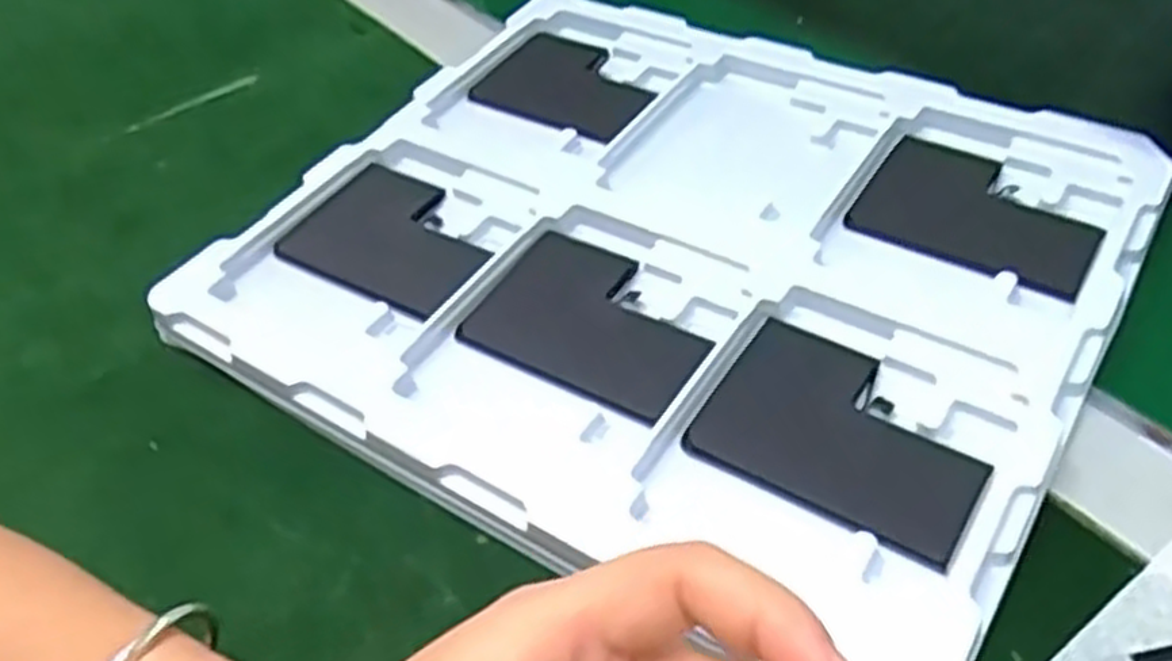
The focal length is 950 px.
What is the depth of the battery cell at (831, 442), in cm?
31.6
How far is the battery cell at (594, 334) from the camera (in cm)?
35.6
